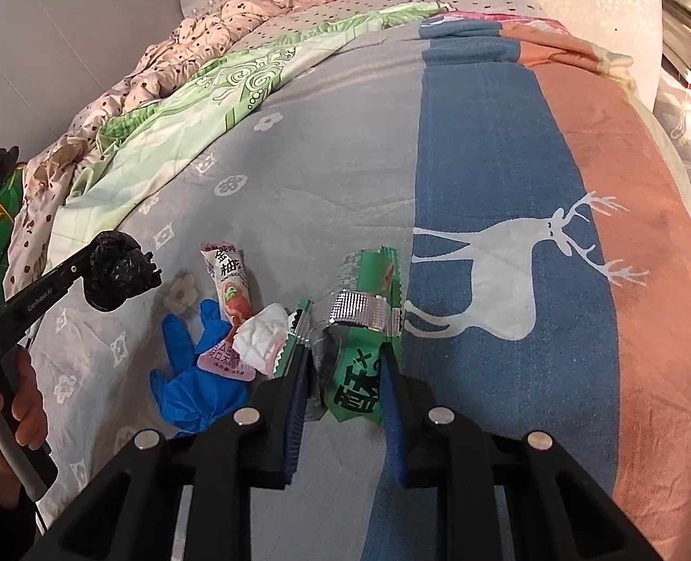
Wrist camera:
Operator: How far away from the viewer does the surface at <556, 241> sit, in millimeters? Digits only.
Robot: 178
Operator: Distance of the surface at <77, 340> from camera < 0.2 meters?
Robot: No
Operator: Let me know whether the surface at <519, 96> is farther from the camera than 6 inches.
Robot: Yes
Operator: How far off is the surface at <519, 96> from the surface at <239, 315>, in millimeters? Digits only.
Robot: 322
